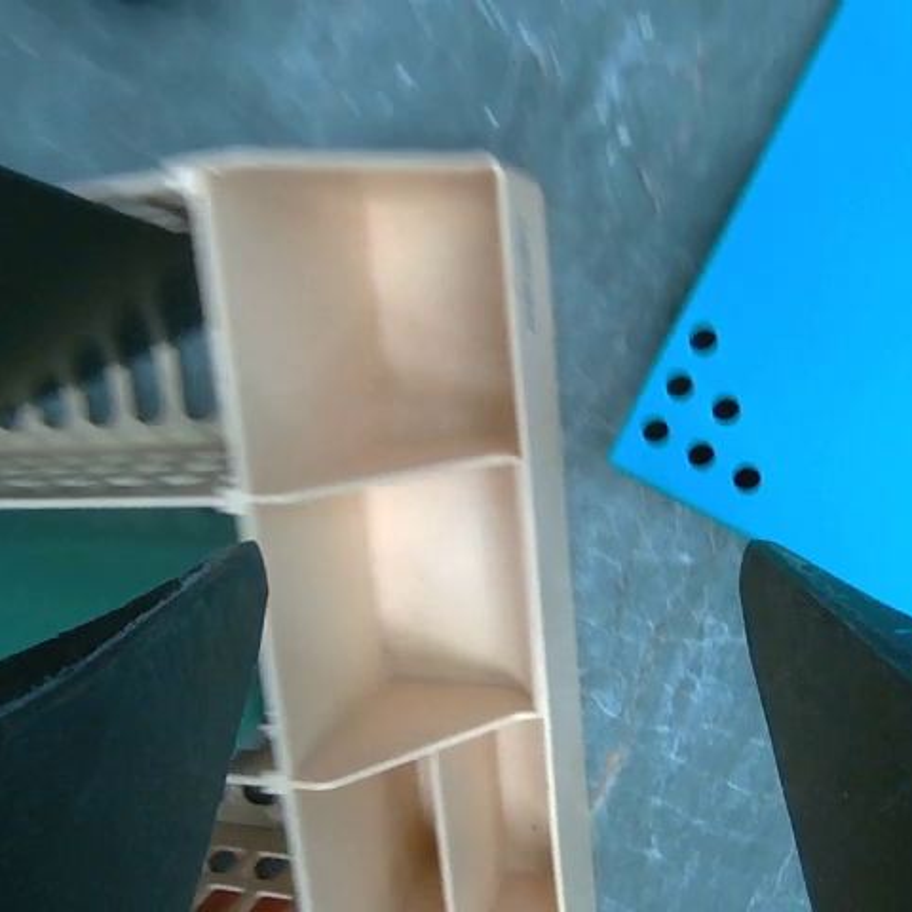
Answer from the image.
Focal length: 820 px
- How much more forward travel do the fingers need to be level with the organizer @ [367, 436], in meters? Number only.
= 0.092
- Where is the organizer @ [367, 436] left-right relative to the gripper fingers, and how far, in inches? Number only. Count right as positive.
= -1.7
